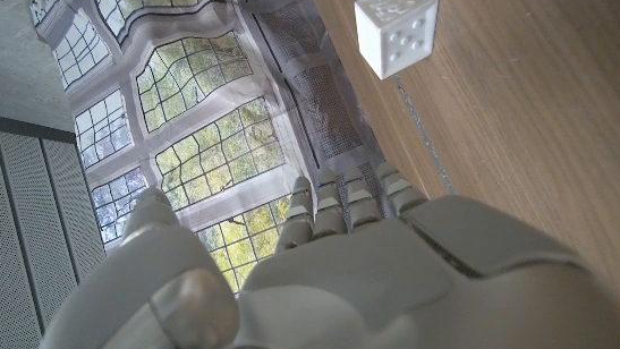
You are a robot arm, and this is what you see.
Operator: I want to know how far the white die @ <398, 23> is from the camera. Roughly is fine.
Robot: 232 millimeters
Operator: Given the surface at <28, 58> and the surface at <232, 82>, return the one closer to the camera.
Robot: the surface at <232, 82>
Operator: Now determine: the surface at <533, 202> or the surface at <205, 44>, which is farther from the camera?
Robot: the surface at <205, 44>
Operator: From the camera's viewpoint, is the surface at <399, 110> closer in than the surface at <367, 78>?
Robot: yes
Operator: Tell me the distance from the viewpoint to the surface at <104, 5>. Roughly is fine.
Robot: 658 millimeters
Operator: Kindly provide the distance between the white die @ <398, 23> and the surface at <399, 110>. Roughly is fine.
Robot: 194 millimeters
